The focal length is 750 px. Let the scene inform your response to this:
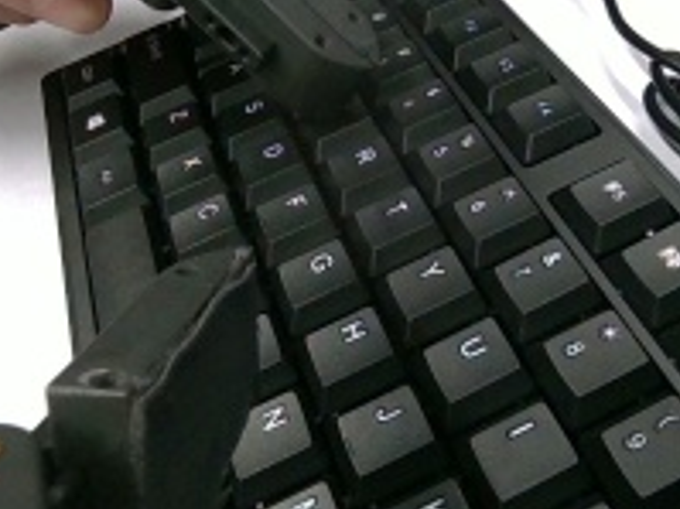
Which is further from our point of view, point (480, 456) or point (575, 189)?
point (575, 189)

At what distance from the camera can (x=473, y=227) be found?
0.148m

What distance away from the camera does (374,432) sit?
0.128m

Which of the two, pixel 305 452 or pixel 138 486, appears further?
pixel 305 452

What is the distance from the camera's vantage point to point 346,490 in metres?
0.130

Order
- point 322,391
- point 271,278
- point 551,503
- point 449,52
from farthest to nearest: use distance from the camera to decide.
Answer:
point 449,52
point 271,278
point 322,391
point 551,503

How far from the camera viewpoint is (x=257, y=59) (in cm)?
16.3

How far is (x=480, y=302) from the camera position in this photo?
140 millimetres

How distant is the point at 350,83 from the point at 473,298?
0.058 metres

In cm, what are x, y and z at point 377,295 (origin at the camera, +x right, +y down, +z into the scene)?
(0.8, 0.8, 15.2)

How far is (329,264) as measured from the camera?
153mm

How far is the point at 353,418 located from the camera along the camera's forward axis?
0.131 m

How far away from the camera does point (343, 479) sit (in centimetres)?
13.1

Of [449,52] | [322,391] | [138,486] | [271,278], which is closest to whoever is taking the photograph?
[138,486]

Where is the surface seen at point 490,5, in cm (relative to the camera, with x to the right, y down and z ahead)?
(4.1, -6.8, 19.7)

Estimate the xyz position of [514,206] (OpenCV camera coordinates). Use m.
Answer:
(0.036, -0.010, 0.148)

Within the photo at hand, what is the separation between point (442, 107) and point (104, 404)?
12.9 centimetres

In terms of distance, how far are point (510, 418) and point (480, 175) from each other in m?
0.057

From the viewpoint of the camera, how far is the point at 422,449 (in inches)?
4.88

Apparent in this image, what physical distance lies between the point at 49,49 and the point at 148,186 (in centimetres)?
10.8

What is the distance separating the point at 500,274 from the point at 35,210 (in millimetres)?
141

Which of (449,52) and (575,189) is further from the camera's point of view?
(449,52)

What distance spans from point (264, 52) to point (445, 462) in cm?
9.3
